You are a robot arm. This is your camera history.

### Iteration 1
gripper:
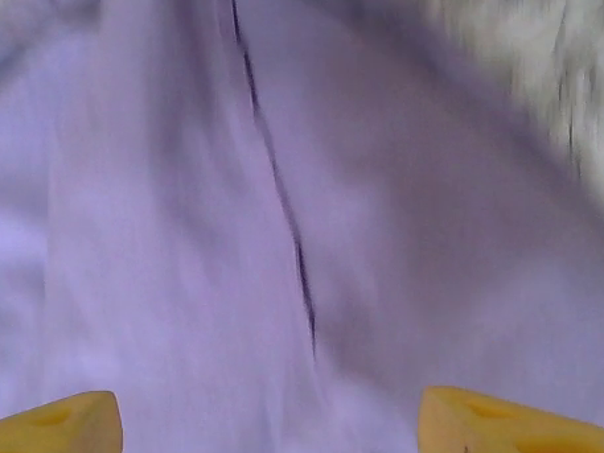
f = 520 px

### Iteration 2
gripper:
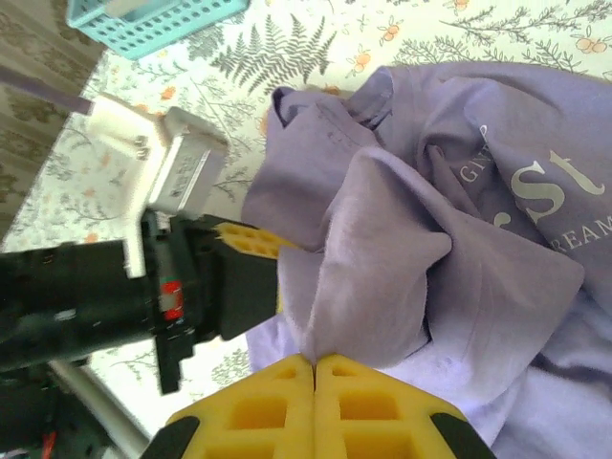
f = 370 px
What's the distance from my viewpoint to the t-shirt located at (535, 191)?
It's roughly 21.5 cm from the lens.
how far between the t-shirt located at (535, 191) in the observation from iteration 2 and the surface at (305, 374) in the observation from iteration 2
~19.8 cm
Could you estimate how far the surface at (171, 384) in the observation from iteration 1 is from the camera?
The depth is 20.6 cm.
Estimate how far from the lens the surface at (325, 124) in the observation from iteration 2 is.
The depth is 29.0 cm.
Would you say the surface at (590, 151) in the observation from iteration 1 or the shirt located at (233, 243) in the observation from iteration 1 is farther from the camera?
I'd go with the shirt located at (233, 243) in the observation from iteration 1.
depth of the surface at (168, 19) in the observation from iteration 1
20.0 cm or so.
